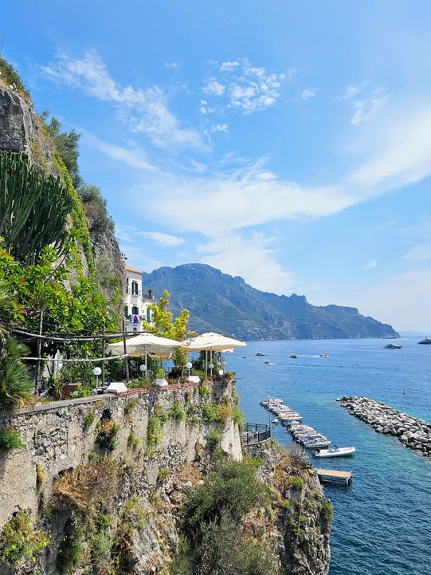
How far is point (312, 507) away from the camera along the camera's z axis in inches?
937

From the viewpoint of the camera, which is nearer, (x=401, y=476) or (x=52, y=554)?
(x=52, y=554)

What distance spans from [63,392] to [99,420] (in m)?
1.55

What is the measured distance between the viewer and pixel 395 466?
45.8 m

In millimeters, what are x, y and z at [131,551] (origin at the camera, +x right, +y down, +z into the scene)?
(-2665, 8376, 11964)

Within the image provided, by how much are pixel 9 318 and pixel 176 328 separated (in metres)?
14.5

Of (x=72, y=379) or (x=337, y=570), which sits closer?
(x=72, y=379)

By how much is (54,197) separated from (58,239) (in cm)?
162

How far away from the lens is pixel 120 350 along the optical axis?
1744 centimetres

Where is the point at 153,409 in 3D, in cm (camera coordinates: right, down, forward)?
(-245, 479, 1496)

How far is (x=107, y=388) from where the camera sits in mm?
13200

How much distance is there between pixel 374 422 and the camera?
62985mm

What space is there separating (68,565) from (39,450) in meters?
3.29

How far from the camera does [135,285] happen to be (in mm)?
53535

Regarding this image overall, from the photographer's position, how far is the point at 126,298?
4966 centimetres

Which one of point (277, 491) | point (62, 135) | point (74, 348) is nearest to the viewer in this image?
point (74, 348)

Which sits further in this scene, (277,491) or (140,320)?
(140,320)

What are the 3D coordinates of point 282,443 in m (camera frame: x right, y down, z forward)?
(8.81, 20.65, 51.27)

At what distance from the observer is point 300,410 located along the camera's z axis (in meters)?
73.2

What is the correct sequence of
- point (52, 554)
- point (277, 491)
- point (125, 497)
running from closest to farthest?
point (52, 554), point (125, 497), point (277, 491)

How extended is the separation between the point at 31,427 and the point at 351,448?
162ft

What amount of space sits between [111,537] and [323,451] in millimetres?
42391

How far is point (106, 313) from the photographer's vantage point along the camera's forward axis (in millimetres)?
17007
